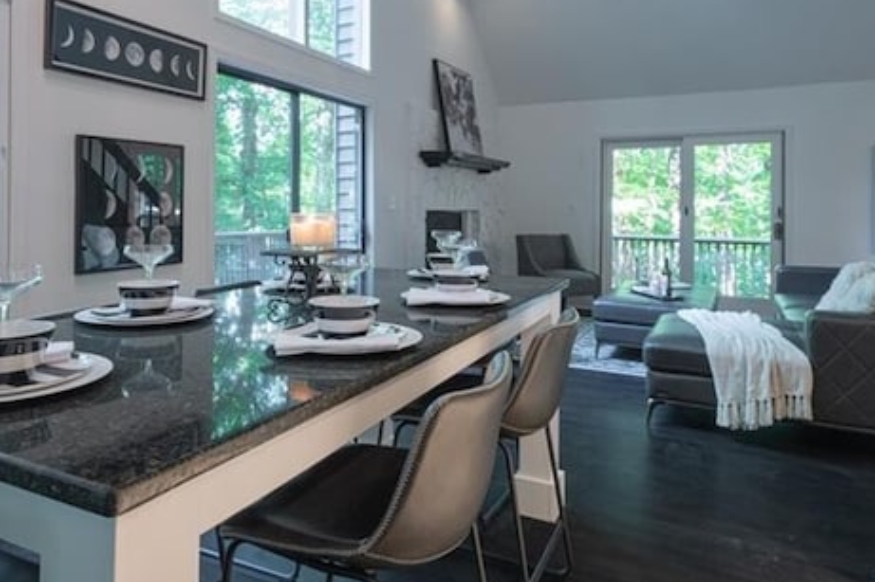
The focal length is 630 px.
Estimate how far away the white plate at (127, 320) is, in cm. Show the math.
Edges: (76, 323), (215, 306)
Physical span ≈ 34.3 cm
Apparent span = √((215 - 76)² + (323 - 306)²) = 140 px
Distance from the camera = focal length × physical span / apparent span = 630 × 34.3 / 140 = 154.3 cm
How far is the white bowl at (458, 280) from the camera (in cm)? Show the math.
Edges: (432, 281), (478, 281)
Physical span ≈ 15.7 cm
Apparent span = 478 - 432 = 46 px
Distance from the camera = focal length × physical span / apparent span = 630 × 15.7 / 46 = 215.0 cm
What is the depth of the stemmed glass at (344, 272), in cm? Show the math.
Edges: (319, 265), (368, 265)
Physical span ≈ 14.2 cm
Apparent span = 368 - 319 = 49 px
Distance from the camera = focal length × physical span / apparent span = 630 × 14.2 / 49 = 182.6 cm
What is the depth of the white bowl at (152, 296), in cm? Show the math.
Edges: (117, 291), (179, 288)
Physical span ≈ 15.4 cm
Apparent span = √((179 - 117)² + (291 - 288)²) = 62 px
Distance from the camera = focal length × physical span / apparent span = 630 × 15.4 / 62 = 156.5 cm
